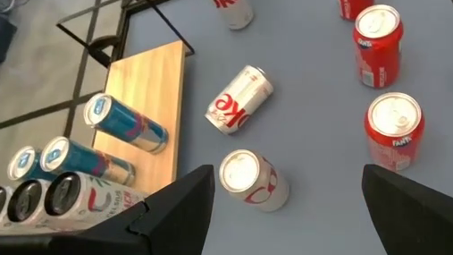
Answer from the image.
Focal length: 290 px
Input: Packing a shelf left to right in the order shown in the photo, does the toppled Diet Coke can located at (239, 98) go in before or after the blue-tab can located at (67, 157)?
Output: After
Input: Suppose the toppled Diet Coke can located at (239, 98) is pushed on its right side, camera view. Does it slide toward the blue slim can located at (113, 118)?
Output: Yes
Input: If the robot shifts sideways to the camera's right, does it go away from or toward the blue-tab can located at (67, 157)?
Output: Away from
